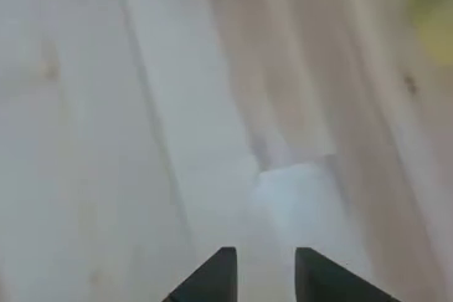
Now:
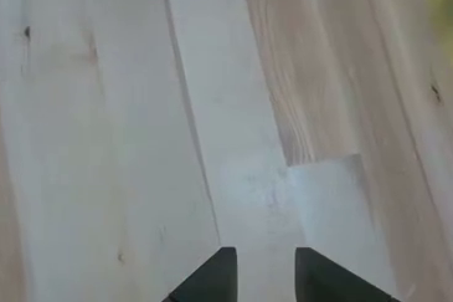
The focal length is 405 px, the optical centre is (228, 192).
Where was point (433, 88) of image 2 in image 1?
[408, 79]
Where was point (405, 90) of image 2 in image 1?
[379, 84]
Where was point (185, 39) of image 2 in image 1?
[148, 48]
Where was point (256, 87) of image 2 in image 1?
[224, 93]
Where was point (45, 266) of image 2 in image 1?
[18, 292]
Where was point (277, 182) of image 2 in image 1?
[250, 188]
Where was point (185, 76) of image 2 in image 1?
[150, 87]
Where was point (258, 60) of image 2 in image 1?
[225, 64]
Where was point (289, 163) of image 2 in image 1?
[262, 169]
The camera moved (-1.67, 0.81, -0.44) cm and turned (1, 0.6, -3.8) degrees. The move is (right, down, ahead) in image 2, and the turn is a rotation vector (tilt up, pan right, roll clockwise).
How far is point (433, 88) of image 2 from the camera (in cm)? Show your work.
Same point in image 1: (408, 79)
Lens distortion: small
Corrected for the turn = (408, 79) rotated by (-1, -0.6, 3.8) degrees = (409, 99)
Parallax in x = 409 - 433 = -24 px
Pixels from centre = 409 - 228 = 181 px
Depth = (focal length * move right - pixels from centre * move ahead) / parallax = (405 * (-1.67) - 181 * (-0.44)) / (-24) = (-676.35 - (-79.64)) / (-24) = -596.71 / (-24) = 24.9 cm
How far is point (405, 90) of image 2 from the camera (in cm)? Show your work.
Same point in image 1: (379, 84)
Lens distortion: small
Corrected for the turn = (379, 84) rotated by (-1, -0.6, 3.8) degrees = (380, 102)
Parallax in x = 380 - 405 = -25 px
Pixels from centre = 380 - 228 = 152 px
Depth = (focal length * move right - pixels from centre * move ahead) / parallax = (405 * (-1.67) - 152 * (-0.44)) / (-25) = (-676.35 - (-66.88)) / (-25) = -609.47 / (-25) = 24.4 cm
